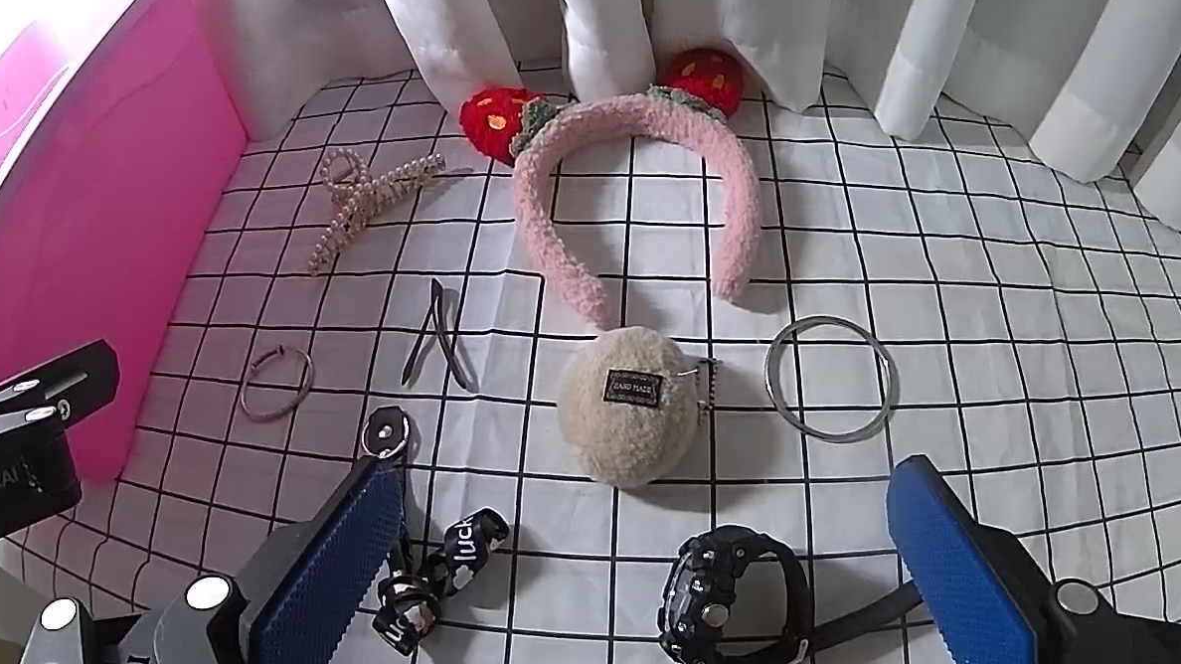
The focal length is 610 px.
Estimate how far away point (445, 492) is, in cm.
28.9
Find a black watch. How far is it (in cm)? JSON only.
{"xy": [732, 600], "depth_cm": 21.8}
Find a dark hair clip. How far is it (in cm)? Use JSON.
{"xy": [444, 333], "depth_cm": 33.5}
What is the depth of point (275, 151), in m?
0.419
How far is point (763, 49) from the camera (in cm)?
36.3
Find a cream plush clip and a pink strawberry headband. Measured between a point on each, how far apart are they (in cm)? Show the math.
Cream plush clip: pixel (632, 416), depth: about 26.9 cm
Pink strawberry headband: pixel (743, 202), depth: about 35.2 cm
Offset in the image plane: about 12.7 cm
Depth offset = 35.2 - 26.9 = 8.3 cm
Straight-line distance = sqrt(offset in the image plane^2 + depth offset^2) = sqrt(12.7^2 + 8.3^2) = 15.2 cm
